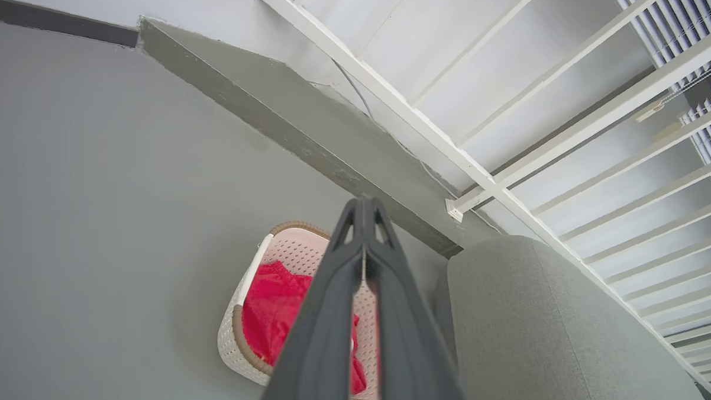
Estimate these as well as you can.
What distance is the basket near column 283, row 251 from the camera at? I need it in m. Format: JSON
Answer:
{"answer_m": 0.513}
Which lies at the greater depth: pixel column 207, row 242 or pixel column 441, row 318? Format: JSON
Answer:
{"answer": "pixel column 441, row 318"}
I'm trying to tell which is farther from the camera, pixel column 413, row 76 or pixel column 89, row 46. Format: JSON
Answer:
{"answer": "pixel column 413, row 76"}
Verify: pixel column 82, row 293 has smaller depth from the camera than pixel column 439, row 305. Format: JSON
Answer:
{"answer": true}
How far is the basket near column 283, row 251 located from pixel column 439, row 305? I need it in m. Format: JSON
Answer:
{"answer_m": 0.422}
